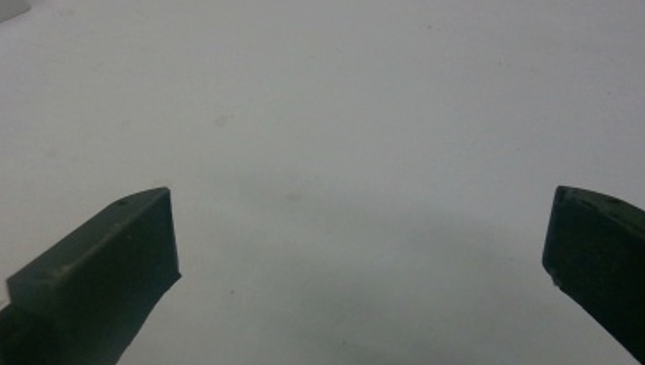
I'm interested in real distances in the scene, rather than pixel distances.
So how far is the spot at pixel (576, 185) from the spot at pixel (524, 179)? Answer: approx. 2.1 centimeters
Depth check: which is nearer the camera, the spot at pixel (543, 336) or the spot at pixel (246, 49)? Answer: the spot at pixel (543, 336)
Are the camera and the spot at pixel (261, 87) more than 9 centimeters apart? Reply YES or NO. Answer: YES
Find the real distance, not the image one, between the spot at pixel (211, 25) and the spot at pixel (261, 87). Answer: approx. 7.2 centimeters
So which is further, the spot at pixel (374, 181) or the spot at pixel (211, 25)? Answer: the spot at pixel (211, 25)
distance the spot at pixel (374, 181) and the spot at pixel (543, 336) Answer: approx. 8.0 centimeters
